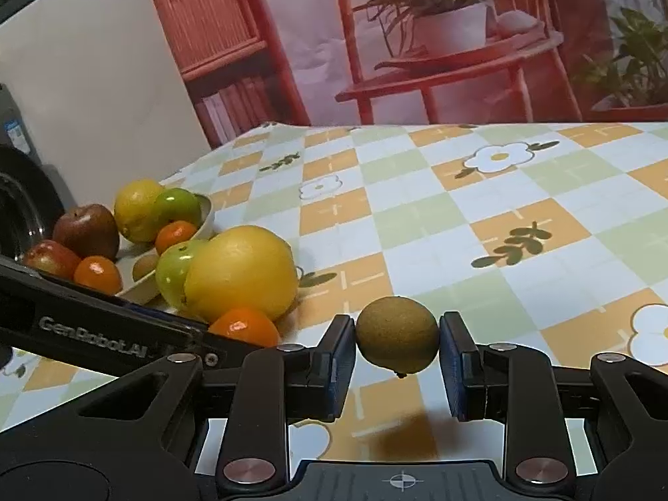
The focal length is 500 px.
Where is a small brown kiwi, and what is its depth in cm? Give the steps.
Location: (395, 327)
Edges: (383, 366), (413, 300)
Span in the image = sqrt((413 - 383)^2 + (366 - 300)^2) = 72 px
True span: about 2.1 cm
Distance = focal length * true span / span in the image = 500 * 2.1 / 72 = 14.6 cm
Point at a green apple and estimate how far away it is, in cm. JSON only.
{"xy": [173, 264], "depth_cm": 28.3}
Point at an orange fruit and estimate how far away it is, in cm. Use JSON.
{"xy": [244, 324], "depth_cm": 21.8}
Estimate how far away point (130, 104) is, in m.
1.175
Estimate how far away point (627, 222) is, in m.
0.252
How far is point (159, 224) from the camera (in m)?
0.384
